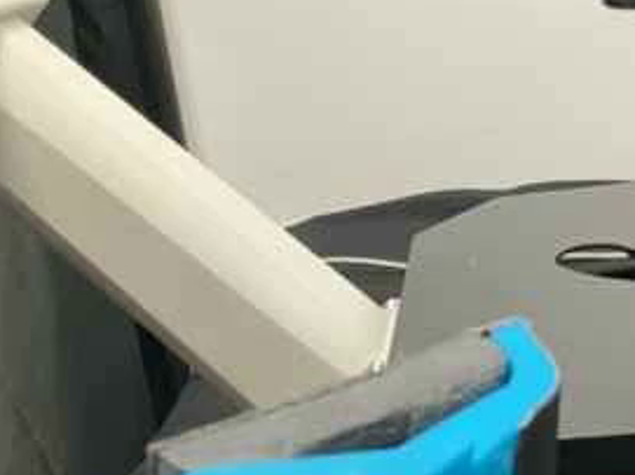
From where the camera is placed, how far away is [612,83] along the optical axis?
103.1 centimetres

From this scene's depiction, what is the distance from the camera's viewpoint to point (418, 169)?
3.645 feet

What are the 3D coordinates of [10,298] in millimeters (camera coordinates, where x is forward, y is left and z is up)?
(1012, 291, -58)

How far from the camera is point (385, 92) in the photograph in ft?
3.574

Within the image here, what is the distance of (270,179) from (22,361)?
0.323 metres

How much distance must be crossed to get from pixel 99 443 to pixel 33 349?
0.156 meters

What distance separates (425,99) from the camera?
108.2cm

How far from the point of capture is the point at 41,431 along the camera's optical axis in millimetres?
1050

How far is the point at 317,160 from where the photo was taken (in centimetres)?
113.2

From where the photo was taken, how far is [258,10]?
3.582 ft

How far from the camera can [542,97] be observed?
105.3cm

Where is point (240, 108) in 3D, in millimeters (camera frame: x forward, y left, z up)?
(1133, 84, 142)

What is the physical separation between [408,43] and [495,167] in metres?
0.163

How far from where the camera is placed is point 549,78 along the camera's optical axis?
1.045 m

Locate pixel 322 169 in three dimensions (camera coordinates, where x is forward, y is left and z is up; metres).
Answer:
(1.135, -0.006, 0.076)

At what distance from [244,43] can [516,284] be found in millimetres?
855

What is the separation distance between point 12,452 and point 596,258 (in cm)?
81.9
